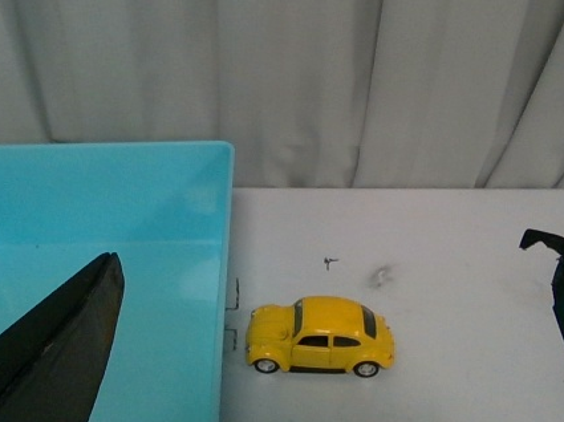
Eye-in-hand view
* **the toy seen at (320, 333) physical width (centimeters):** 5.0
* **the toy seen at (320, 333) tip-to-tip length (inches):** 4.0
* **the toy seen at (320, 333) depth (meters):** 0.360
